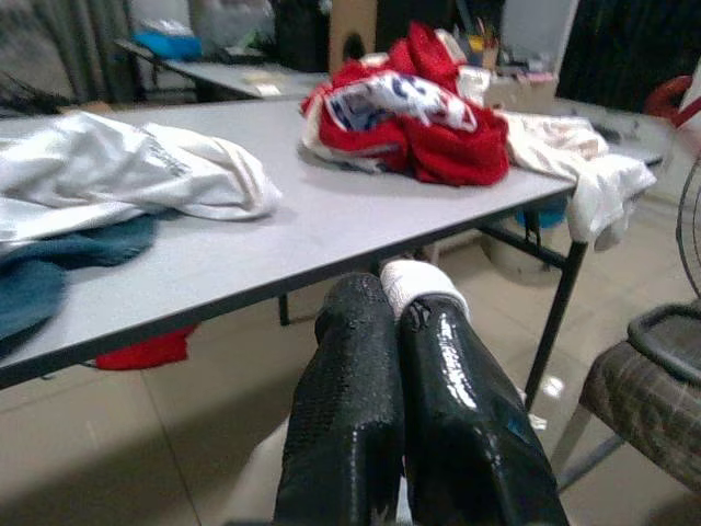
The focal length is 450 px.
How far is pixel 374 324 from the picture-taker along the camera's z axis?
0.231 ft

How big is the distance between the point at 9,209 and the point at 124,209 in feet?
0.280

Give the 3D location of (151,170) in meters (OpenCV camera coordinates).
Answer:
(-0.191, -0.087, 0.420)

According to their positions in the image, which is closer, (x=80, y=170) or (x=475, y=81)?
(x=80, y=170)

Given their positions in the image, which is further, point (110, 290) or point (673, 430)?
point (673, 430)

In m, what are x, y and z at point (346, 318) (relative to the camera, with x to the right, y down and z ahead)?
(-0.001, 0.009, 0.073)

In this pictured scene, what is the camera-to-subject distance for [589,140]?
2.330 ft

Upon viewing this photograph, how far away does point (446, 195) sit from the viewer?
0.553 metres

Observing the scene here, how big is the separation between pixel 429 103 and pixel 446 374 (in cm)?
55.3

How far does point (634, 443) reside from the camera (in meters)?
0.756

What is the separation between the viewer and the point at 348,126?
0.603 m

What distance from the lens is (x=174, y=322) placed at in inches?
12.65

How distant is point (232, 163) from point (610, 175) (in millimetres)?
542

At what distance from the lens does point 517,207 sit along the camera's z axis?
0.552 m

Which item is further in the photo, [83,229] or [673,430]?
[673,430]

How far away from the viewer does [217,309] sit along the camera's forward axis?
0.340 m

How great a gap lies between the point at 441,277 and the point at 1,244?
31.1 centimetres
